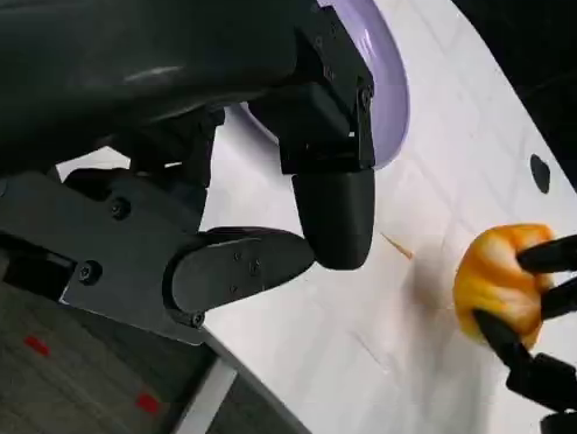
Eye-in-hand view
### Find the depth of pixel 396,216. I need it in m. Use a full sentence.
Seen from the camera, pixel 396,216 lies at a depth of 0.393 m.

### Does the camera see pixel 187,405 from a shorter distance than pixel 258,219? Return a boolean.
false

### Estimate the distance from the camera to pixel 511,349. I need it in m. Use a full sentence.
The distance between the lens and pixel 511,349 is 0.310 m.

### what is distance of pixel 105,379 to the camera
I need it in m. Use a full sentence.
The range from the camera to pixel 105,379 is 0.894 m.

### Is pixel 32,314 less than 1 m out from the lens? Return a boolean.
true

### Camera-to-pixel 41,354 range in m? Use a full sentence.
The picture puts pixel 41,354 at a depth of 0.836 m.

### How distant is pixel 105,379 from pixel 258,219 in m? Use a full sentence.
distance from pixel 258,219 to pixel 105,379 is roughly 0.751 m

